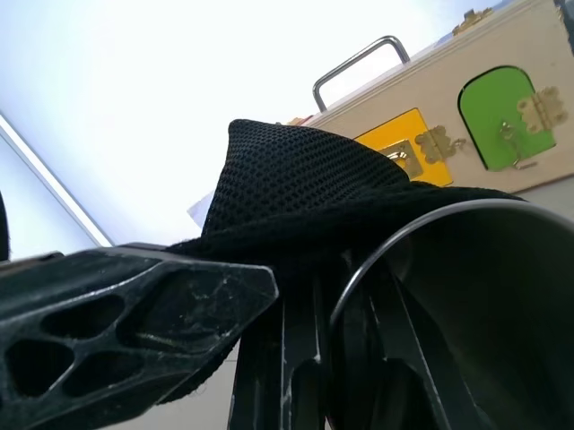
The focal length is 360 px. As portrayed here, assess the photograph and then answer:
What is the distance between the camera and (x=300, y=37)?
1.952 ft

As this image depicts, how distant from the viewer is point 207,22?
0.644 meters

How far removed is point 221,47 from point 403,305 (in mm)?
695

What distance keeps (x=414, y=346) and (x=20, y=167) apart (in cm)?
129.1

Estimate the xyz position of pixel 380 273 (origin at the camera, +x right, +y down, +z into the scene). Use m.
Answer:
(0.020, 0.012, 0.074)

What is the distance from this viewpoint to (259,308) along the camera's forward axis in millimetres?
65

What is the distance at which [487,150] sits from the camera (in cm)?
28.0

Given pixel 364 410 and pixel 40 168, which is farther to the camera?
pixel 40 168

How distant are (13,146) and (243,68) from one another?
820 millimetres

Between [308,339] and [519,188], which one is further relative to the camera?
[519,188]

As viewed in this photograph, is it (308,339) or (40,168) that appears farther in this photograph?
(40,168)

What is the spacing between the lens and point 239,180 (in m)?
0.093

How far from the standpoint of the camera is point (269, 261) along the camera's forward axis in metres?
0.066

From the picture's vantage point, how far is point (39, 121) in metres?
0.958

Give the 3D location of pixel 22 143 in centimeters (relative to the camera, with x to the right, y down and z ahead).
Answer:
(-78.6, -21.9, 104.4)

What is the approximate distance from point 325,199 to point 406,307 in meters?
0.038

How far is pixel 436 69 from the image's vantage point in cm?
26.5

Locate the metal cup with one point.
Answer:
[466, 296]
